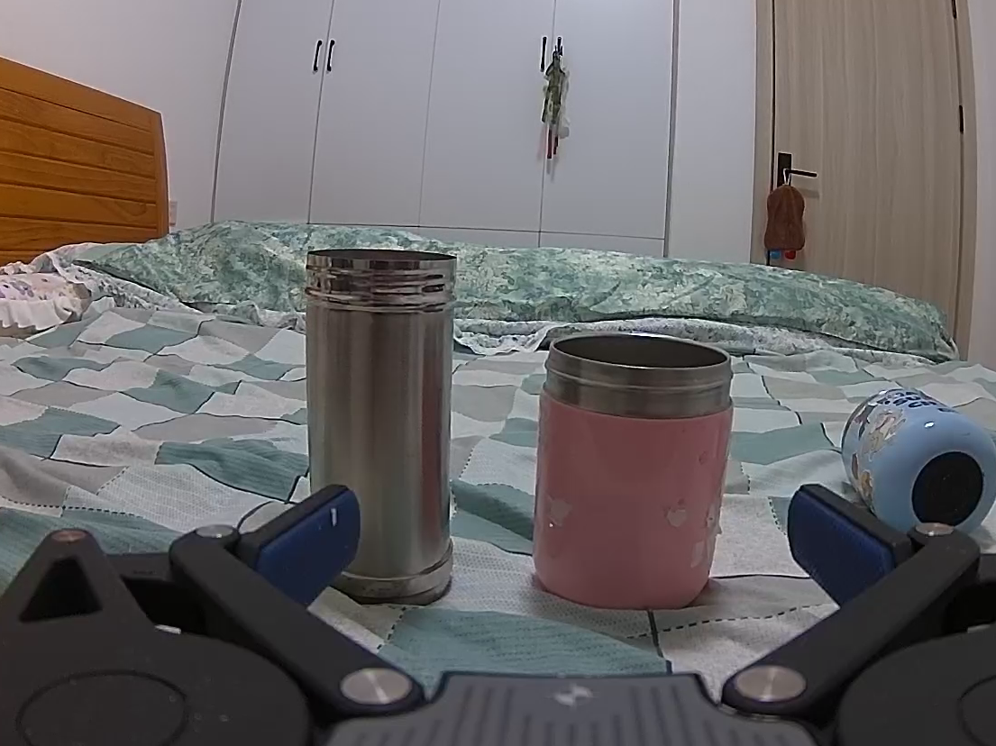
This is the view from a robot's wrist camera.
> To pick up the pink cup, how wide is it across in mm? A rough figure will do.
approx. 76 millimetres
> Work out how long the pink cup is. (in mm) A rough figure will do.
approx. 117 millimetres
